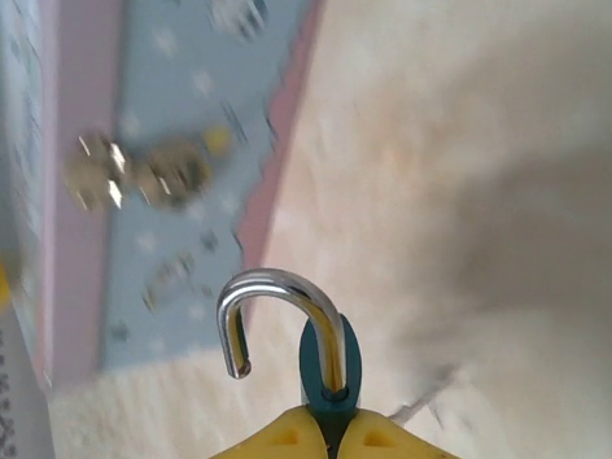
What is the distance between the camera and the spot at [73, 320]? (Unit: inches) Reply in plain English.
Relative to the camera, the spot at [73, 320] sits at a depth of 6.3 inches.
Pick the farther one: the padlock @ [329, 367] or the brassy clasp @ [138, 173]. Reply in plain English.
Of the padlock @ [329, 367] and the brassy clasp @ [138, 173], the more remote from the camera is the brassy clasp.
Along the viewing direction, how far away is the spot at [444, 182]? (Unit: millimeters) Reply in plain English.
Looking through the camera, the spot at [444, 182] is about 124 millimeters away.
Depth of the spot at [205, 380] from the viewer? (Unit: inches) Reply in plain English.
The camera sees the spot at [205, 380] at a depth of 9.8 inches.
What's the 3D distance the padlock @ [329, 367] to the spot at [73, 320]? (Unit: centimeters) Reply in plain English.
The distance of the padlock @ [329, 367] from the spot at [73, 320] is about 10.4 centimeters.
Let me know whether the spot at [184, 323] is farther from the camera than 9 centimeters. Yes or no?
yes
